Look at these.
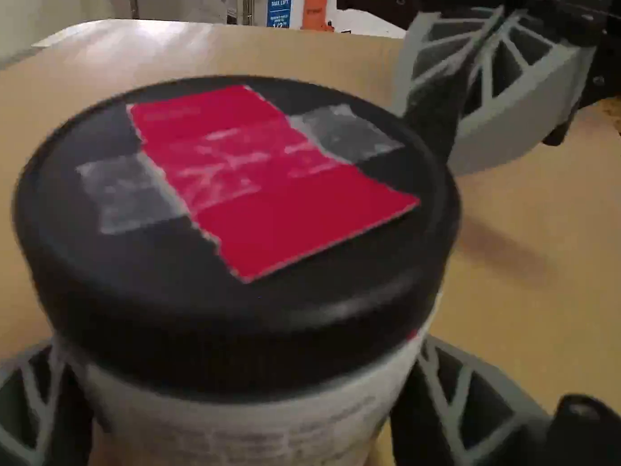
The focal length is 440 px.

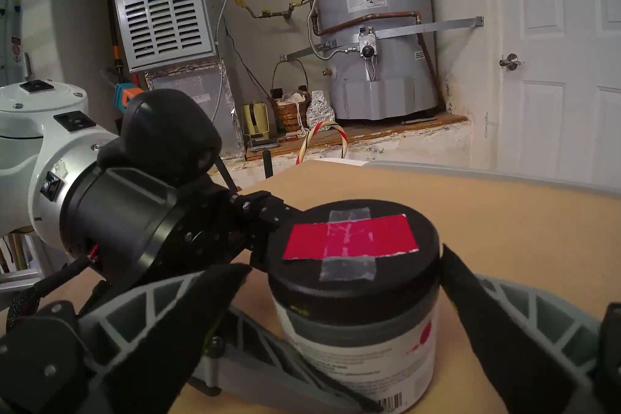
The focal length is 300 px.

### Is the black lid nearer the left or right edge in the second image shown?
Right

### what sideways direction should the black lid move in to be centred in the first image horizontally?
Right

